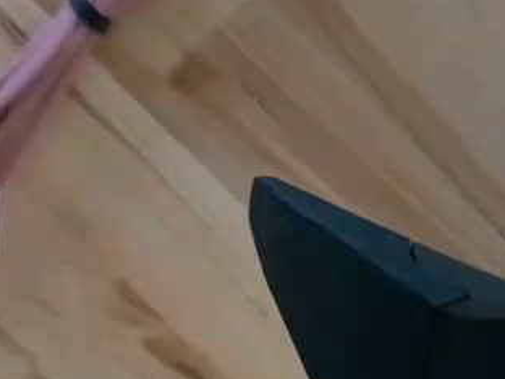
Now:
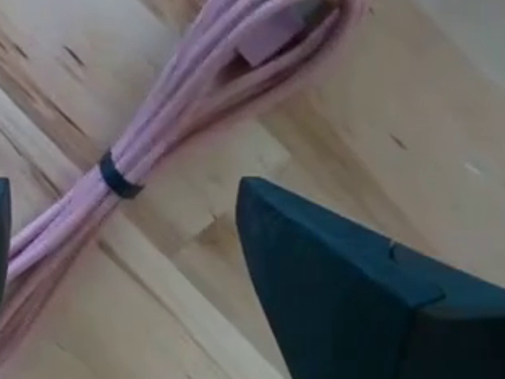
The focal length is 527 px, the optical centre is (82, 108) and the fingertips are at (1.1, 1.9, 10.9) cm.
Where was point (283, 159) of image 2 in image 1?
out of view
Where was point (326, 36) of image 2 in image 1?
out of view
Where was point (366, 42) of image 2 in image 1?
out of view
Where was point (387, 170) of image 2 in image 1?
out of view
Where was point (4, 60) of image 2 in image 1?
out of view
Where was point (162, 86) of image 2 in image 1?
out of view
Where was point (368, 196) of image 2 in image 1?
[338, 30]
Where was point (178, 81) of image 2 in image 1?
out of view
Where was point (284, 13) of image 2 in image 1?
out of view
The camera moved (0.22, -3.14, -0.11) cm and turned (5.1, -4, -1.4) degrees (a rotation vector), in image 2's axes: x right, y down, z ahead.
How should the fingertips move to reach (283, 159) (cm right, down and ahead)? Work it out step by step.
Match in image 1: out of view, so can't triangulate
Depth by eye ≈ 14.0 cm
Right of the camera = (x - centre x) * depth / focal length = (283 - 82) * 14.0 / 527 = 5.3 cm
Down from the camera = (y - centre y) * depth / focal length = (159 - 108) * 14.0 / 527 = 1.4 cm
Offset = (right, down, depth) - fingertips = (5.3, 1.4, 14.0) - (1.1, 1.9, 10.9) = (4.2, -0.5, 3.1) cm
Between the fingers? no
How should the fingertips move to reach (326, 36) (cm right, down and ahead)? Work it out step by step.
Match in image 1: out of view, so can't triangulate
Depth by eye ≈ 12.6 cm
Right of the camera = (x - centre x) * depth / focal length = (326 - 82) * 12.6 / 527 = 5.8 cm
Down from the camera = (y - centre y) * depth / focal length = (36 - 108) * 12.6 / 527 = -1.7 cm
Offset = (right, down, depth) - fingertips = (5.8, -1.7, 12.6) - (1.1, 1.9, 10.9) = (4.7, -3.6, 1.7) cm
Between the fingers? no
